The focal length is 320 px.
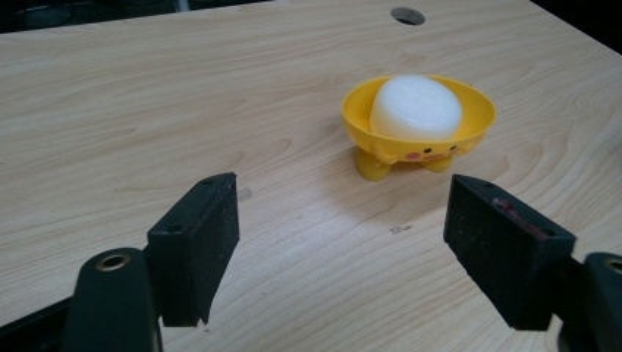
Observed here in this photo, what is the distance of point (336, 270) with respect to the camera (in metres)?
0.217

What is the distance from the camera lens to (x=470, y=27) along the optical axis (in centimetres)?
45.0

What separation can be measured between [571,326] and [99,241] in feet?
0.793

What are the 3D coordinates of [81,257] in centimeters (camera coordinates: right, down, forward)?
(-14.7, 5.2, 20.1)

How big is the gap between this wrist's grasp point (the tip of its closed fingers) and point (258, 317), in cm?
12.0

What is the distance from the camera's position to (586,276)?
0.202ft

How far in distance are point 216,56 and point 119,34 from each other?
0.358 feet

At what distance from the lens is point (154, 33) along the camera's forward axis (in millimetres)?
352

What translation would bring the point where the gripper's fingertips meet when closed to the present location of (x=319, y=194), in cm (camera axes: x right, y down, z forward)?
(-0.3, 0.7, 13.8)

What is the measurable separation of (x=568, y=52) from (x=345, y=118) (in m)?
0.419

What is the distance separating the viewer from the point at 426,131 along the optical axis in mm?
223

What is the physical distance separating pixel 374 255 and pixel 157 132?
0.203 metres

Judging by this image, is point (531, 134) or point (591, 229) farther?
point (531, 134)

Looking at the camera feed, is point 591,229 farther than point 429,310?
Yes

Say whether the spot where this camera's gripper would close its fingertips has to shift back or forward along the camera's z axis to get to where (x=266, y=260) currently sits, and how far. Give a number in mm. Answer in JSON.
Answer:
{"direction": "forward", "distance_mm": 102}

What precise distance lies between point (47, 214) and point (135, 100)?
121 mm

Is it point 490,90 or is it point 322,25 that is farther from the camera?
point 322,25

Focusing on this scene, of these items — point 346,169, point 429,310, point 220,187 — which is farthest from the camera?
point 346,169

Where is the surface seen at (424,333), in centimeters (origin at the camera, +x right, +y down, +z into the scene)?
(7.2, 9.9, 20.0)

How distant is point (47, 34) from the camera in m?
0.326

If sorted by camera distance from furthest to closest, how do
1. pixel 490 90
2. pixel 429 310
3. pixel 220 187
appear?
1. pixel 490 90
2. pixel 429 310
3. pixel 220 187

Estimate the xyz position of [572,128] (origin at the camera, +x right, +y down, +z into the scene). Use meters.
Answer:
(0.281, -0.052, 0.340)

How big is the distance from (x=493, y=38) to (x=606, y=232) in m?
0.295

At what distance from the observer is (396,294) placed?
213 millimetres

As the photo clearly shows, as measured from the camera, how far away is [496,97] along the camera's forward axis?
35.7 centimetres

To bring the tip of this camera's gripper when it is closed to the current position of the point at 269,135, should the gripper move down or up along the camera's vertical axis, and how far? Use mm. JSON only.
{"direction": "up", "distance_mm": 43}

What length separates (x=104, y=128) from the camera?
10.42 inches
